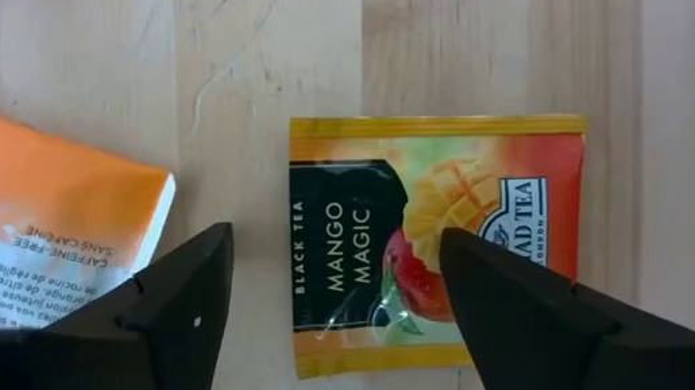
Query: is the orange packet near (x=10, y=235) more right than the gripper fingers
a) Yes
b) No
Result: b) No
